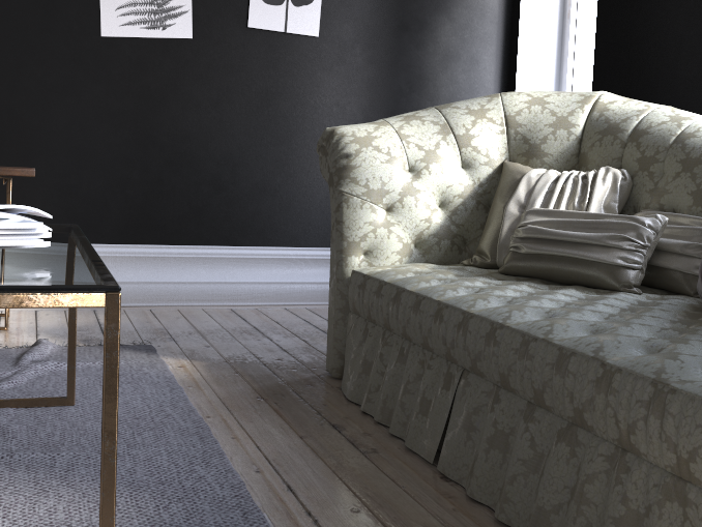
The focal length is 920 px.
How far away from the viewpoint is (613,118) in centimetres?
337

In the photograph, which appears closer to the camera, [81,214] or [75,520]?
[75,520]

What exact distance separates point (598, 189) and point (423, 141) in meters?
0.71

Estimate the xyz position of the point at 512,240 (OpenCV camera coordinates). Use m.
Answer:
(0.53, -0.08, 3.00)

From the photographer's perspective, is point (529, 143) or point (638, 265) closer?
point (638, 265)

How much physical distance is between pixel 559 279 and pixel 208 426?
115cm

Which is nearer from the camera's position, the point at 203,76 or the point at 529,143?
the point at 529,143

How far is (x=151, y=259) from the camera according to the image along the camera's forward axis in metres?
4.99

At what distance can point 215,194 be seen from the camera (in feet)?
16.7

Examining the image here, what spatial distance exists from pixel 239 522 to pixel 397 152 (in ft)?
5.84

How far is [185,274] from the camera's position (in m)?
5.06

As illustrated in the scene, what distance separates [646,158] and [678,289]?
0.67 meters

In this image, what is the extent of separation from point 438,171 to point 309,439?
4.13 ft

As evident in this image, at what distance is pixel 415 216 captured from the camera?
11.2 ft

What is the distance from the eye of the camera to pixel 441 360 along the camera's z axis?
2547 millimetres

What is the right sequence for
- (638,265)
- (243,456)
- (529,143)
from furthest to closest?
(529,143), (638,265), (243,456)

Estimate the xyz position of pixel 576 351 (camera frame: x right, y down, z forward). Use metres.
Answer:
(0.47, 0.18, 1.90)

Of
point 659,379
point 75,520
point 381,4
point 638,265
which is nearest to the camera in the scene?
point 659,379

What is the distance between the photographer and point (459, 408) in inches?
93.5

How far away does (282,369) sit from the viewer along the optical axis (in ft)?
11.7

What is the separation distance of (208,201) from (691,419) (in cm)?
384

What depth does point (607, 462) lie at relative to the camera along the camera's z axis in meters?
1.78

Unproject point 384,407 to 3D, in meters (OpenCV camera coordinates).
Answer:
(0.10, 0.44, 2.81)
